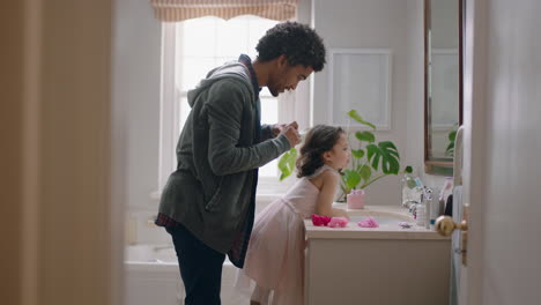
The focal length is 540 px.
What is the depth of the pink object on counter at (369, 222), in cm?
215.2
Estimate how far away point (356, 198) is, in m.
3.111
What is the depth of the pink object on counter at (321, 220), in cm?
215.8
